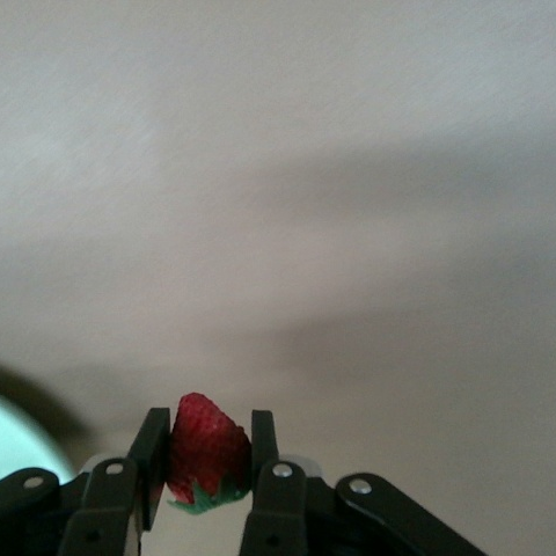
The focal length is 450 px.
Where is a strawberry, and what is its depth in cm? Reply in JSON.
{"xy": [204, 455], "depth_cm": 13.6}
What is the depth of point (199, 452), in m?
0.137
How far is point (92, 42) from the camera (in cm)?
20.6
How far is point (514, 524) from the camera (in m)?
0.269
